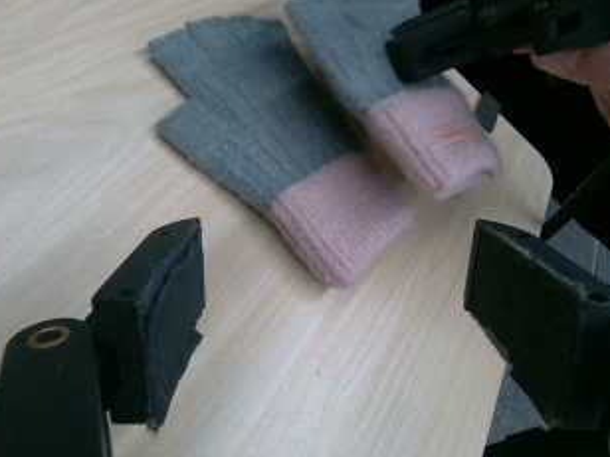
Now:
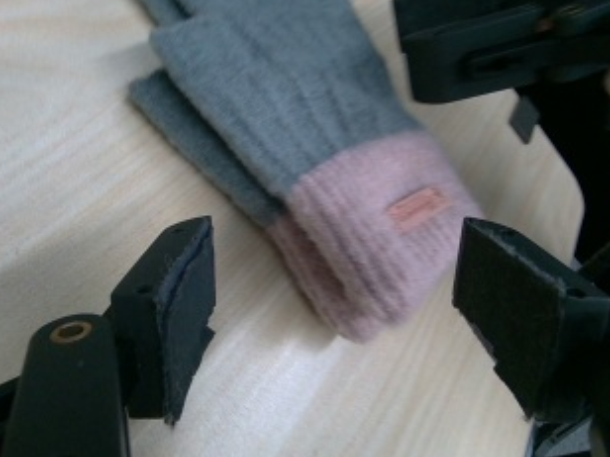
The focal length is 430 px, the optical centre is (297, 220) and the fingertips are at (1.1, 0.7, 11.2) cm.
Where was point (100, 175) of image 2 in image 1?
[144, 187]
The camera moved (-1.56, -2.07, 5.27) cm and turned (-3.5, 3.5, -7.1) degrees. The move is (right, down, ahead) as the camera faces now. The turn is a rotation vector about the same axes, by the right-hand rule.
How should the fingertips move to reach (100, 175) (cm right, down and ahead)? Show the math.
Match in image 1: (144, 187)
Lens distortion: small
Corrected for the turn = (144, 187) rotated by (3.5, -3.5, 7.1) degrees = (120, 138)
Disparity in y = 138 - 175 = -37 px
Pixels from centre = 138 - 220 = -82 px
Depth = (focal length × move down - pixels from centre × move ahead) / disparity = (430 × (-2.07) - (-82) × 5.27) / (-37) = (-890.1 - (-432.14)) / (-37) = -457.96 / (-37) = 12.4 cm
Right of the camera = (x - centre x) × depth / focal length = (100 - 297) × 12.4 / 430 = -5.7 cm
Down from the camera = (y - centre y) × depth / focal length = (175 - 220) × 12.4 / 430 = -1.3 cm
From the fingertips = (right, down, depth) - fingertips = (-5.7, -1.3, 12.4) - (1.1, 0.7, 11.2) = (-6.8, -2.0, 1.2) cm
Is that point where the fingertips would close? no
